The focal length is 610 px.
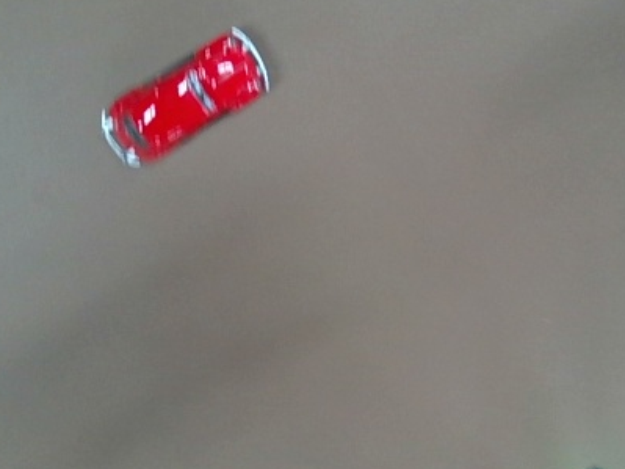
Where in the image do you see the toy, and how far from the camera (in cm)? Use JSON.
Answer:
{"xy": [185, 99], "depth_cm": 41.5}

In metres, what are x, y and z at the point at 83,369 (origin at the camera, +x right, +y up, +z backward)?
(-0.186, -0.110, -0.494)

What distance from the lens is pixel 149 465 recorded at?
1.749ft

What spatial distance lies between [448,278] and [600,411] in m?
0.214

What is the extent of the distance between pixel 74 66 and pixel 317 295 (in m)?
0.237

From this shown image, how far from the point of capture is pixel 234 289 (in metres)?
0.477

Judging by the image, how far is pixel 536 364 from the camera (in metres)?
0.521

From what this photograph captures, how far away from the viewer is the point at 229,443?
530 mm

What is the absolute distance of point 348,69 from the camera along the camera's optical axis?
424 mm

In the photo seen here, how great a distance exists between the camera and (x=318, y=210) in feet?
1.503

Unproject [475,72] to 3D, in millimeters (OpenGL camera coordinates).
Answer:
(115, 113, -428)

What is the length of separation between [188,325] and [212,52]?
8.24 inches

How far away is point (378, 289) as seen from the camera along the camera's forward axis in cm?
48.4

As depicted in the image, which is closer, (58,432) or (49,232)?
(49,232)

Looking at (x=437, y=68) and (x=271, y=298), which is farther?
(x=271, y=298)

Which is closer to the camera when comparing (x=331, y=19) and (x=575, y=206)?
(x=331, y=19)

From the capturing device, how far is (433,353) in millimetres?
509

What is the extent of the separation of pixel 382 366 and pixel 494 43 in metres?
0.268
